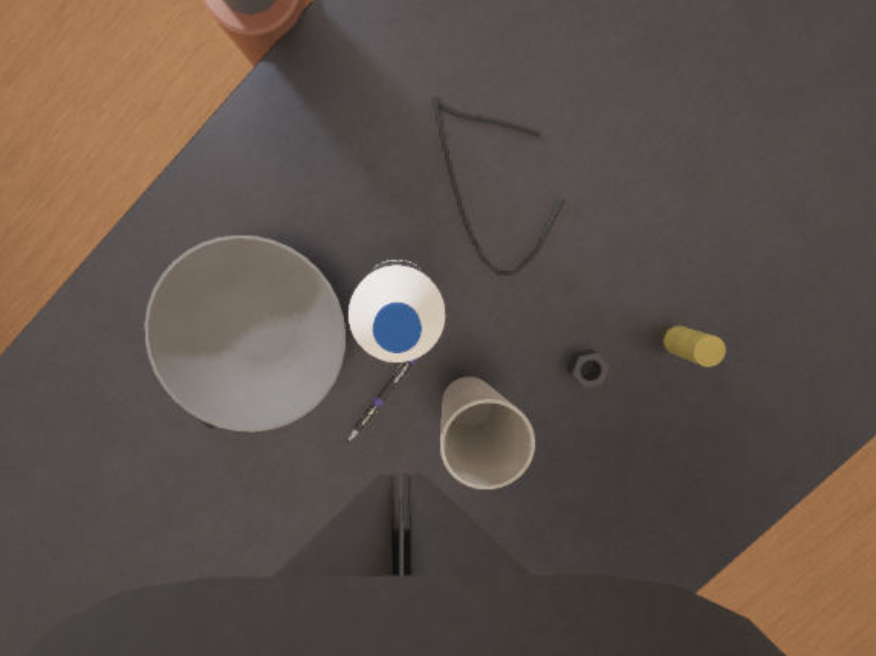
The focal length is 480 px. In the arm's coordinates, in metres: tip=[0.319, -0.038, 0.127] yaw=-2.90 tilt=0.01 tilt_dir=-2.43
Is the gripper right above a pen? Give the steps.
Pen: at (381, 398)
Where the gripper would land: (398, 334)
Gap right in the picture: about -0.017 m
Gap up in the picture: about -0.098 m
Picture right, in the arm's axes = (cos(yaw), sin(yaw)) = (cos(-2.90), sin(-2.90)) = (-0.971, -0.239)
Picture up, in the arm's axes = (-sin(yaw), cos(yaw)) = (0.239, -0.971)
Move = gap right * picture right + gap up * picture up = -0.017 * (-0.971, -0.239) + (-0.098) * (0.239, -0.971) = (-0.007, 0.099) m
Target = tip + move = (0.319, -0.038) + (-0.007, 0.099) = (0.312, 0.061) m
Distance to move = sqrt((-0.007)^2 + 0.099^2) = 0.099 m
Lined up (within 0.02 m)? 0.099 >= 0.02, so no
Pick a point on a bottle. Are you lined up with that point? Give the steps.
Bottle: at (396, 318)
Where the gripper would land: (398, 334)
Gap right in the picture: about -0.001 m
Gap up in the picture: about 0.010 m
Picture right, in the arm's axes = (cos(yaw), sin(yaw)) = (cos(-2.90), sin(-2.90)) = (-0.971, -0.239)
Picture up, in the arm's axes = (-sin(yaw), cos(yaw)) = (0.239, -0.971)
Move = gap right * picture right + gap up * picture up = -0.001 * (-0.971, -0.239) + 0.010 * (0.239, -0.971) = (0.003, -0.009) m
Target = tip + move = (0.319, -0.038) + (0.003, -0.009) = (0.322, -0.047) m
Distance to move = sqrt(0.003^2 + (-0.009)^2) = 0.009 m
Lined up (within 0.02 m)? 0.009 < 0.02, so yes
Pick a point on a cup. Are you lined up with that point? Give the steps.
Cup: at (483, 436)
Where the gripper would land: (398, 334)
Gap right in the picture: about 0.082 m
Gap up in the picture: about -0.130 m
Picture right, in the arm's axes = (cos(yaw), sin(yaw)) = (cos(-2.90), sin(-2.90)) = (-0.971, -0.239)
Picture up, in the arm's axes = (-sin(yaw), cos(yaw)) = (0.239, -0.971)
Move = gap right * picture right + gap up * picture up = 0.082 * (-0.971, -0.239) + (-0.130) * (0.239, -0.971) = (-0.111, 0.107) m
Target = tip + move = (0.319, -0.038) + (-0.111, 0.107) = (0.208, 0.069) m
Distance to move = sqrt((-0.111)^2 + 0.107^2) = 0.154 m
Lined up (within 0.02 m)? 0.154 >= 0.02, so no
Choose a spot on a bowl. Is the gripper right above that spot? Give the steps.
Bowl: at (245, 334)
Where the gripper would land: (398, 334)
Gap right in the picture: about -0.150 m
Gap up in the picture: about -0.033 m
Picture right, in the arm's axes = (cos(yaw), sin(yaw)) = (cos(-2.90), sin(-2.90)) = (-0.971, -0.239)
Picture up, in the arm's axes = (-sin(yaw), cos(yaw)) = (0.239, -0.971)
Move = gap right * picture right + gap up * picture up = -0.150 * (-0.971, -0.239) + (-0.033) * (0.239, -0.971) = (0.138, 0.068) m
Target = tip + move = (0.319, -0.038) + (0.138, 0.068) = (0.457, 0.030) m
Distance to move = sqrt(0.138^2 + 0.068^2) = 0.154 m
Lined up (within 0.02 m)? 0.154 >= 0.02, so no
